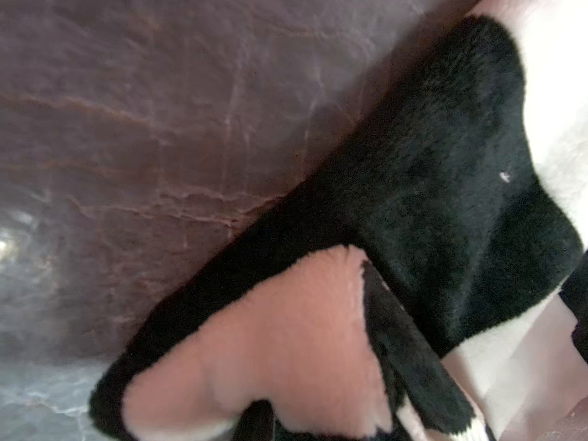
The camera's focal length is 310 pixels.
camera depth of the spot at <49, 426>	90mm
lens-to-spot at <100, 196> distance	73mm
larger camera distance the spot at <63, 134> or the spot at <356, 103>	The spot at <356, 103>
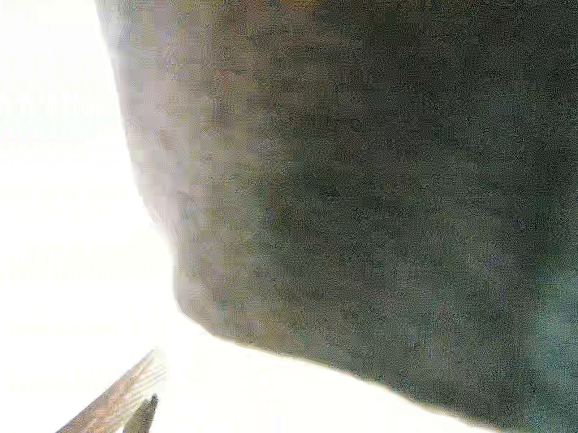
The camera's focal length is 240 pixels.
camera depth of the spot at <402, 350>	81mm
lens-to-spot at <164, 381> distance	92mm
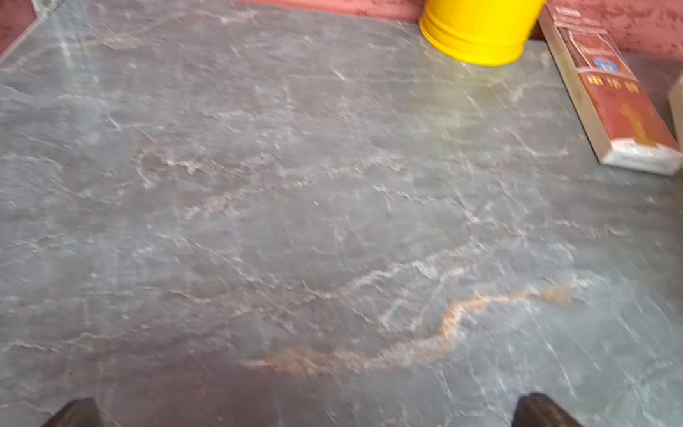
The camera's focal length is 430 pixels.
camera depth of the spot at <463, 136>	303mm
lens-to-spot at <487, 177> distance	281mm
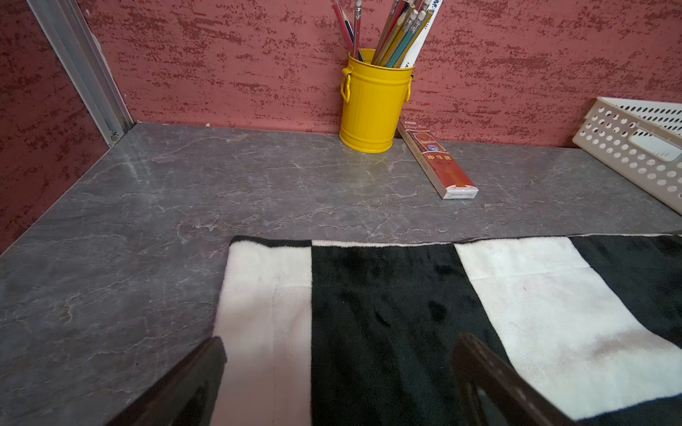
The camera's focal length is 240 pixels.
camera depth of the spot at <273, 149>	360mm
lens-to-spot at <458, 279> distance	232mm
